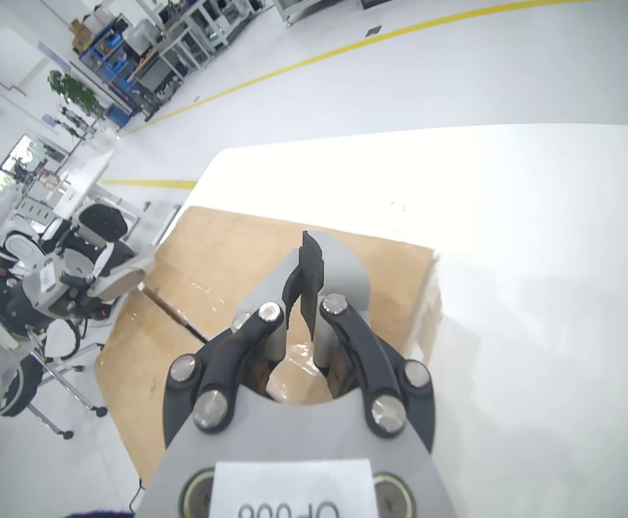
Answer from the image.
The surface at <355, 249> nearer to the lens than the surface at <476, 68>? True or false? Answer: True
Give the range difference of the surface at <482, 84> relative to the surface at <496, 130>. Answer: About 79.1 cm
Report the depth difference of the surface at <358, 29> with respect to the surface at <541, 130>. Answer: About 163.4 cm
how far is the surface at <496, 130> from the surface at <476, 68> in real life Answer: About 132.4 cm
distance from the surface at <358, 29> to the surface at <306, 298>? Answer: About 266.1 cm
Give the 3D distance separating the surface at <541, 130> and the surface at <482, 84>. Answer: About 120.6 cm
